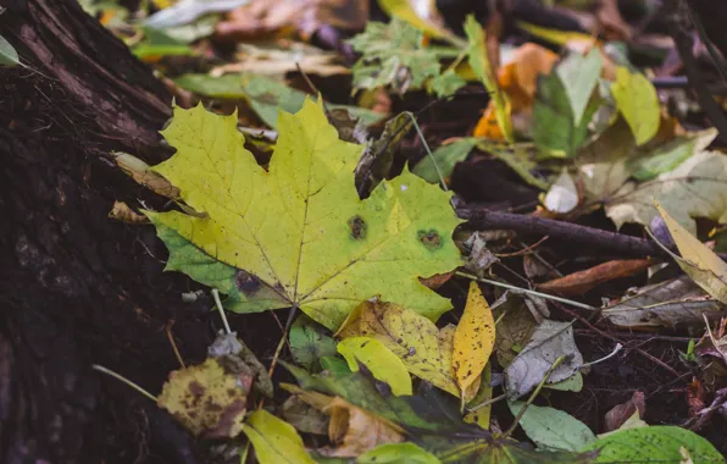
I'd like the real length of the leaf stem @ x=527, y=291, please. Report lengths in cm. Just the number. -> 6.5
how wide would u say the twig @ x=562, y=231 is
Report lengths in cm. Just the number. -> 0.8
Compare the brown dry leaf @ x=350, y=424 with the yellow leaf @ x=300, y=221: which one is closer to the camera? -> brown dry leaf
Which sits in front relative to the camera, the out-of-focus leaf @ x=488, y=75 or the twig @ x=562, y=231? -> twig
Let me know the depth of the leaf stem @ x=527, y=291. Report lengths in cm. Just the number. -> 38.2
